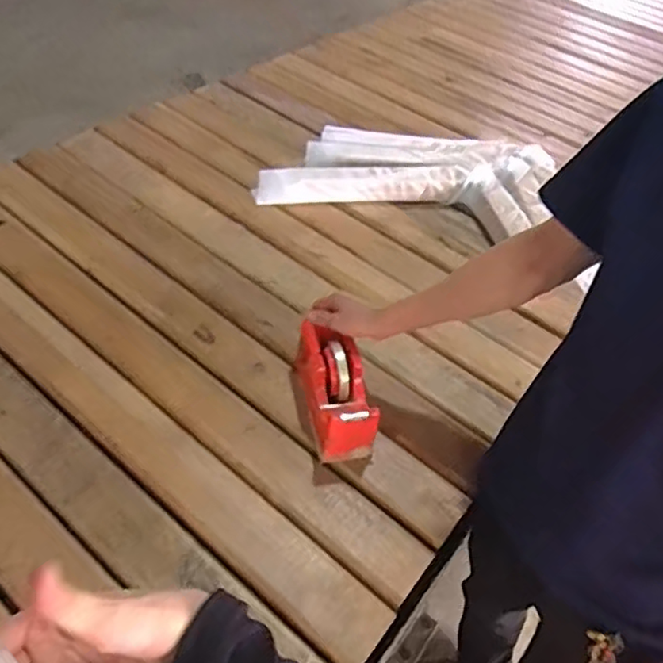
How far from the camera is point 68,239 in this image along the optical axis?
44.80 inches

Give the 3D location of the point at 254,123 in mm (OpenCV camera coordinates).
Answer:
(-221, -601, 1705)

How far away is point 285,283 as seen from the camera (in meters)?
1.169

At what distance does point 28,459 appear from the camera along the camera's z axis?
2.775 ft

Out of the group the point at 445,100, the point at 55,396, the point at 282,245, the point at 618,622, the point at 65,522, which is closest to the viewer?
the point at 618,622

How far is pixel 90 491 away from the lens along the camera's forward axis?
822 millimetres

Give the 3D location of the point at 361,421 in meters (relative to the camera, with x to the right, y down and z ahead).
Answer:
(0.041, 0.125, 0.819)

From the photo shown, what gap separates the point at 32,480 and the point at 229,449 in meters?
0.272

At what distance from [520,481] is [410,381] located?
32.1 centimetres

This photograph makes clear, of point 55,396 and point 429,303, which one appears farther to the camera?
point 55,396

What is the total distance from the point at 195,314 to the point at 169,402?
200mm

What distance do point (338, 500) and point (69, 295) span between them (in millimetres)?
620

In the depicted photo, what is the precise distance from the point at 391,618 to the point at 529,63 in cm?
237.5

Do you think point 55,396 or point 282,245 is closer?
point 55,396

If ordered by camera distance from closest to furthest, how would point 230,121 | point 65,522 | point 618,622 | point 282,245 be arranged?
1. point 618,622
2. point 65,522
3. point 282,245
4. point 230,121

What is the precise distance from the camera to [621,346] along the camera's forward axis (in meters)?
0.592

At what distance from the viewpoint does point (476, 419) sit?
3.153 feet

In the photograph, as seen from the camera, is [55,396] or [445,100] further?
[445,100]

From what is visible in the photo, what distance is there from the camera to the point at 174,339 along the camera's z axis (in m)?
1.048

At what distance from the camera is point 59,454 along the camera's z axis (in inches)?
33.71

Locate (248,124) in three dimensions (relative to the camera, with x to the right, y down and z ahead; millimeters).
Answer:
(-238, -592, 1694)

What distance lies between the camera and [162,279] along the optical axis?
1103 millimetres

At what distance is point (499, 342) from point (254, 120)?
1036 millimetres
